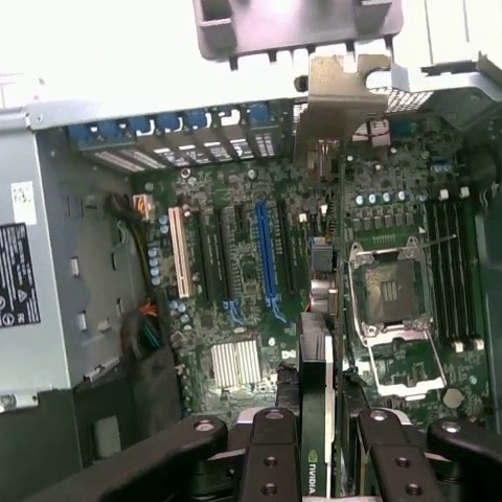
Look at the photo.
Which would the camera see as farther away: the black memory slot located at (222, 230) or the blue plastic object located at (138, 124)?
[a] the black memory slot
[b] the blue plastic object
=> [a]
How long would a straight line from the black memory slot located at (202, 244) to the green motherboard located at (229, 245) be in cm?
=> 2.6 cm
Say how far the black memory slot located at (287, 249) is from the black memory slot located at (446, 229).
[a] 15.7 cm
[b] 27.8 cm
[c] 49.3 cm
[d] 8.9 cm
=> [a]
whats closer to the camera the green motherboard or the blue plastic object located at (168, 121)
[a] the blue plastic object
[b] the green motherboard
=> [a]
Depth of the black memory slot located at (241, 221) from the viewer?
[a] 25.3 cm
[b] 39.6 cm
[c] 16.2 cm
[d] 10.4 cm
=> [b]
